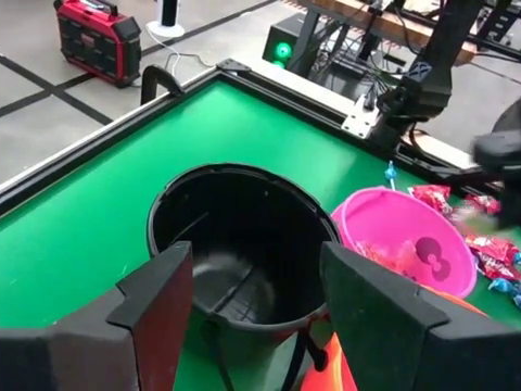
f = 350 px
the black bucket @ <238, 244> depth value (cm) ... 42.6
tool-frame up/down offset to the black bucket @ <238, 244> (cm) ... down 14.2
